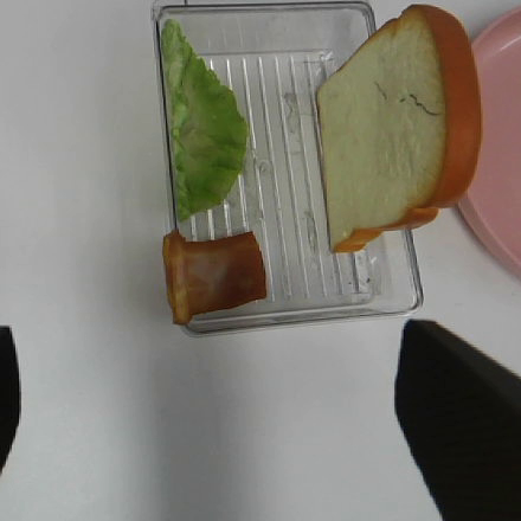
1. What's the approach distance from the fingertips to the top bread slice in cm?
18.1
2. Relative to the gripper, how far over to the left or right is the lettuce in cm?
0.4 to the right
3. Does the robot need to move its hand up or down, as its camera sees things, to point at the top bread slice?
up
4. how much left or right till im lined up with the top bread slice
I need it in cm.
9.6 to the right
5. With 60 cm more along my pointing direction, would I still be short of the lettuce? Return a boolean.
False
